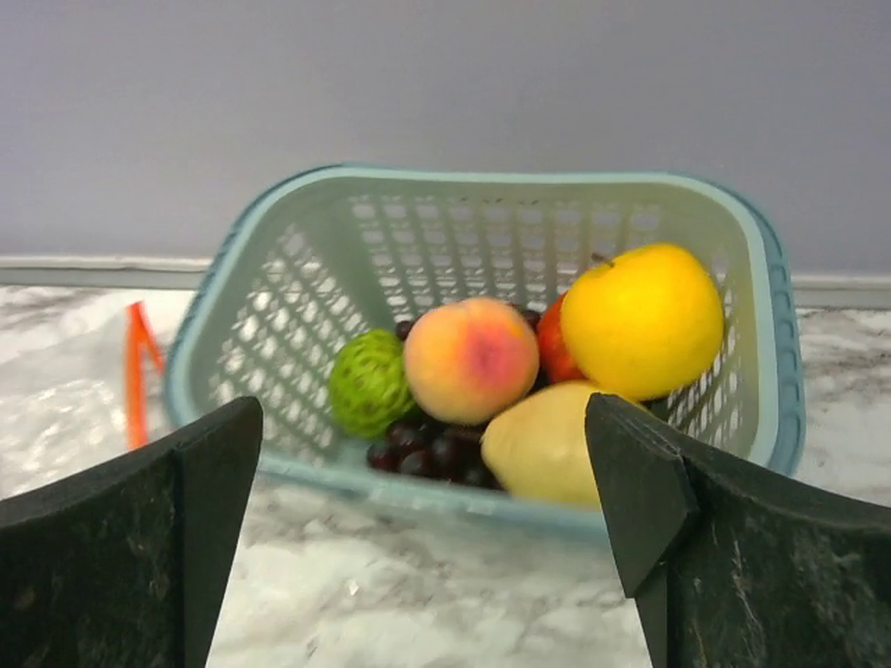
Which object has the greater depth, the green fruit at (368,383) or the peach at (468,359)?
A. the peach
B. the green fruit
B
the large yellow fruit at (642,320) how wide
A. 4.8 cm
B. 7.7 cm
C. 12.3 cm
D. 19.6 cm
B
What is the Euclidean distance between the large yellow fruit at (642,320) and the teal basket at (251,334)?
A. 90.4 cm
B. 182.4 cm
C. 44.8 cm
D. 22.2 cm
D
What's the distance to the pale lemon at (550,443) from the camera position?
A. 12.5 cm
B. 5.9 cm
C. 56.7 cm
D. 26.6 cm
D
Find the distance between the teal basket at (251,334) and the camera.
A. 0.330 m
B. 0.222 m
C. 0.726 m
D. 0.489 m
A
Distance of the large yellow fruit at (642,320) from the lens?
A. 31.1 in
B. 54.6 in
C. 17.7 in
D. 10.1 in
D
